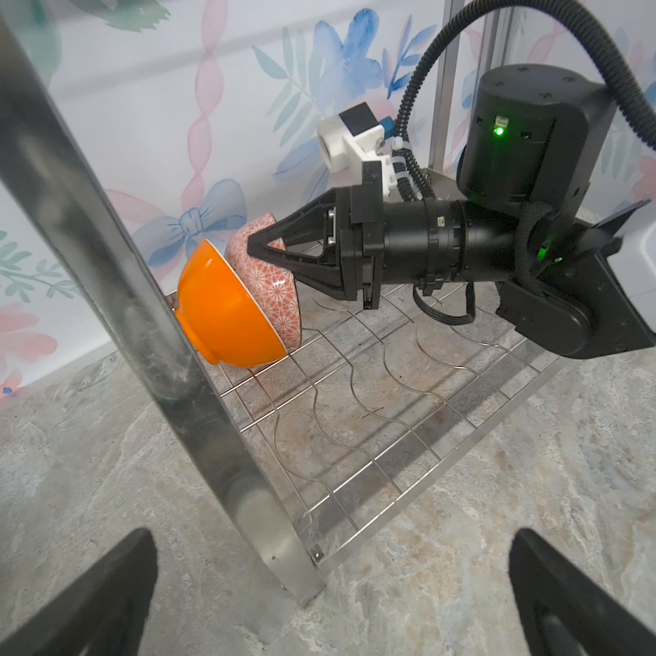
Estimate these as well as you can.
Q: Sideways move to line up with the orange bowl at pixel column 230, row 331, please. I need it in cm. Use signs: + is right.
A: -8.0
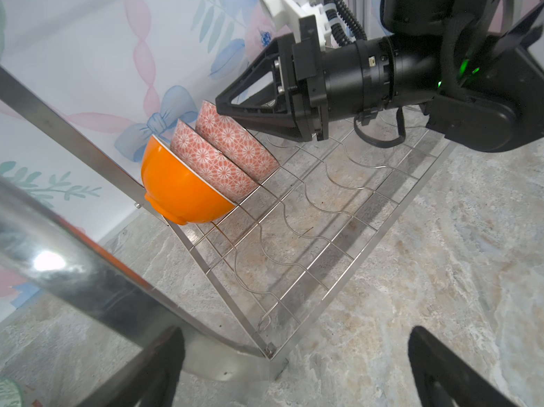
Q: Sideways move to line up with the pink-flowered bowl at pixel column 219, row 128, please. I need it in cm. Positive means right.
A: -8.2
